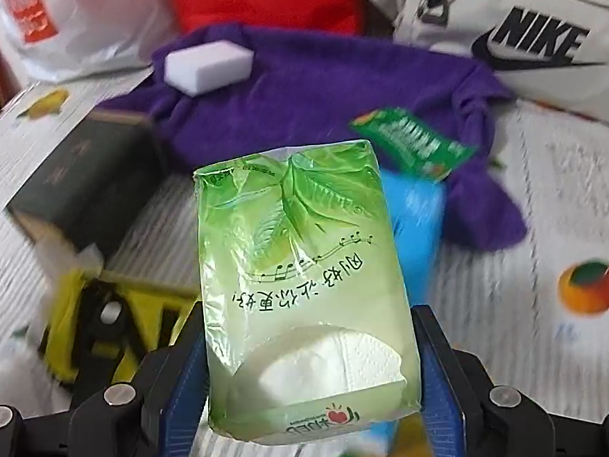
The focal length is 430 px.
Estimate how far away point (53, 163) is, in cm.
29.1
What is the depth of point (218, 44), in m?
0.436
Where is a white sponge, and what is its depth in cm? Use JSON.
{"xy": [201, 68], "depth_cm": 39.7}
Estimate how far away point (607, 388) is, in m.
0.200
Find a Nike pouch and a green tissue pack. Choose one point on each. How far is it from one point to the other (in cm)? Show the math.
Nike pouch: at (582, 30), depth ≈ 32.3 cm
Green tissue pack: at (313, 353), depth ≈ 9.2 cm
Gap across the image ≈ 32.4 cm
Depth gap = 32.3 - 9.2 = 23.1 cm
Straight-line distance = √(gap across the image² + depth gap²) = √(32.4² + 23.1²) = 39.8 cm
